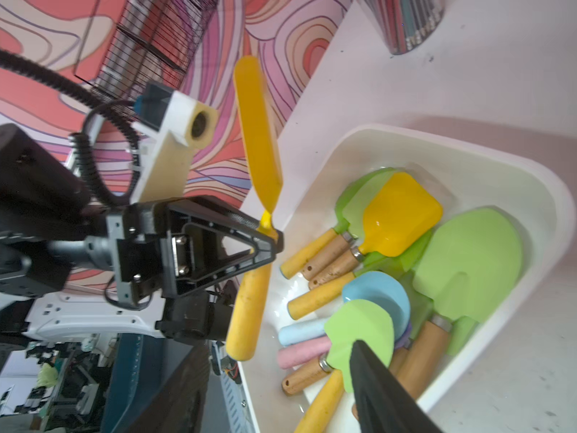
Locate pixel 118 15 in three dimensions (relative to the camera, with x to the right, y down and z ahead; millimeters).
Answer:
(-332, -364, 456)

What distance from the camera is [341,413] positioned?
0.283 m

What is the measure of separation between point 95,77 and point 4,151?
443mm

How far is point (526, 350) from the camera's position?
0.200 metres

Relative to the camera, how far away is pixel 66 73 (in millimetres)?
456

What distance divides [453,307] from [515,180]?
0.376 feet

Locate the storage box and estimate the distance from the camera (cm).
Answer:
(505, 161), 18.9 cm

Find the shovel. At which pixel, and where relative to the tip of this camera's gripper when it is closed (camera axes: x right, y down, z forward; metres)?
[256,131], offset (-0.016, -0.100, 0.056)

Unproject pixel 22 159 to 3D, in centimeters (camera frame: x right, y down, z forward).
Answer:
(-17.8, -3.5, 15.3)

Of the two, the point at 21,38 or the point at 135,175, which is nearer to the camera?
the point at 135,175

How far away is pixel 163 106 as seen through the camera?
17.7cm

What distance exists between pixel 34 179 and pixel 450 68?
18.14 inches

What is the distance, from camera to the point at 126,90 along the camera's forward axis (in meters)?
0.496

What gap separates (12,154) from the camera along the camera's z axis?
14.9cm

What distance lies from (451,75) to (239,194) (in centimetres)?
55.5

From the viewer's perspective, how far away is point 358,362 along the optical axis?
87mm

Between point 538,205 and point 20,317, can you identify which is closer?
point 538,205

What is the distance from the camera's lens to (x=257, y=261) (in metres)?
0.179

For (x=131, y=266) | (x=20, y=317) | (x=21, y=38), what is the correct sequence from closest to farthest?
(x=131, y=266) → (x=20, y=317) → (x=21, y=38)
